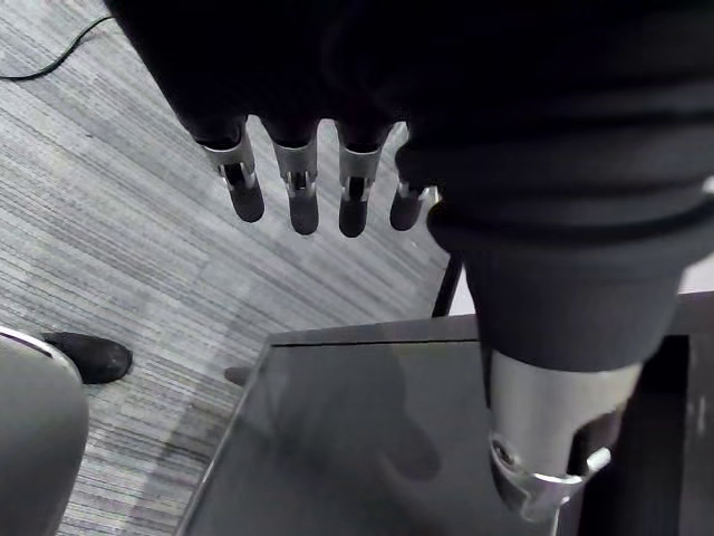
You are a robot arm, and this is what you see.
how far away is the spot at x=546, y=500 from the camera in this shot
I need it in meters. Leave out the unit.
0.07

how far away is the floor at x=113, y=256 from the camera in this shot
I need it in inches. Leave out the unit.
20

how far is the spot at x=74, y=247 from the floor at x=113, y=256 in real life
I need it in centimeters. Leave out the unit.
5

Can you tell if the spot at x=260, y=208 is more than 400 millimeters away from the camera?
No.

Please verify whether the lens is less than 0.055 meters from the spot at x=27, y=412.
No.

